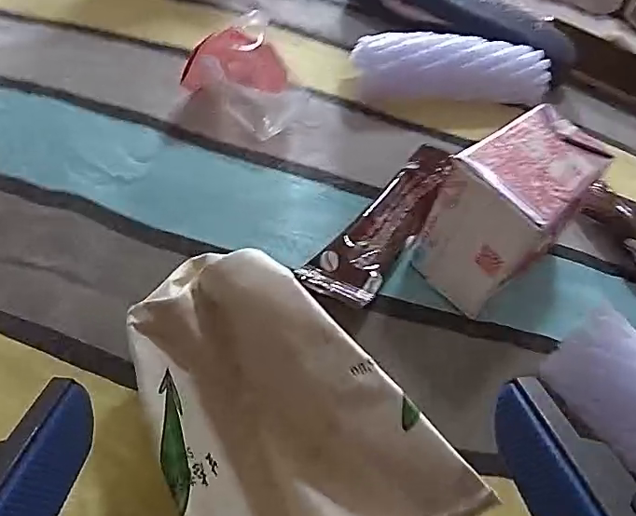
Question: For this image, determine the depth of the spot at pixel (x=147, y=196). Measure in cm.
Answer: About 19.3 cm.

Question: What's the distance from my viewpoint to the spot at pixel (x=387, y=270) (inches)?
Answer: About 7.6 in.

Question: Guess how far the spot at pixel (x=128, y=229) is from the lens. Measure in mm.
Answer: About 182 mm.

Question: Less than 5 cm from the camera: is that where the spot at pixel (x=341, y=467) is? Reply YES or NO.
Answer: NO.

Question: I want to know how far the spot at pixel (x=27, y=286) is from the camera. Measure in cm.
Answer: About 16.0 cm.

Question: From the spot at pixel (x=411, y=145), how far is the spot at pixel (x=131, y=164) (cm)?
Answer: About 12.0 cm.

